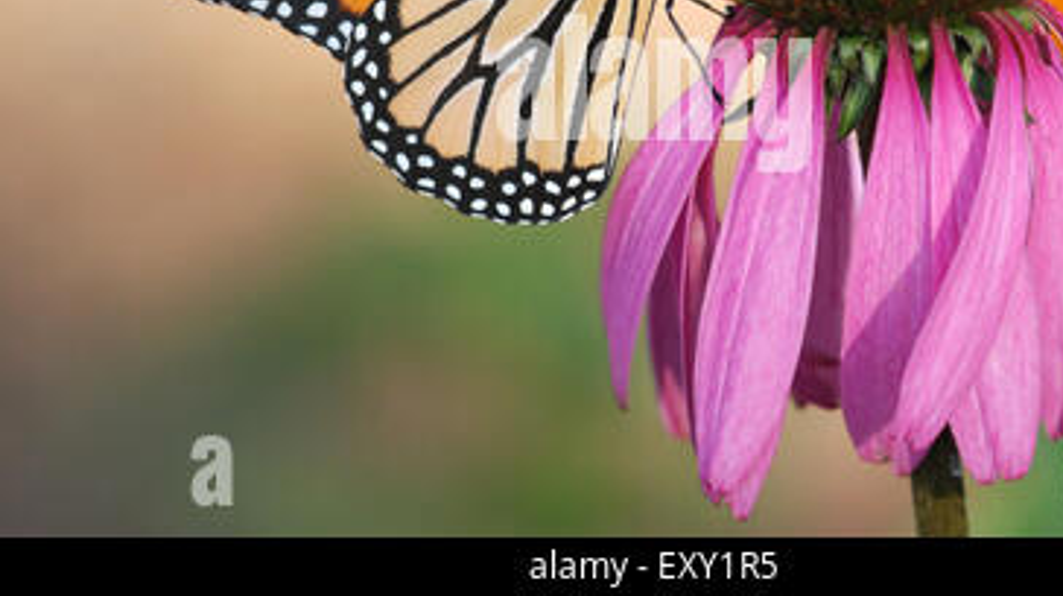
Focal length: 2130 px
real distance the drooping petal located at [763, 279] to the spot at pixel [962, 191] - 0.020 metres.
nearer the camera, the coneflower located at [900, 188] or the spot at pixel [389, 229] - The coneflower located at [900, 188].
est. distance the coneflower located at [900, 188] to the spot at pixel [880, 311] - 0.012 metres.
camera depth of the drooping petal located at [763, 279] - 0.193 metres.
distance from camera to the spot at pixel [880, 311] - 0.189 metres.
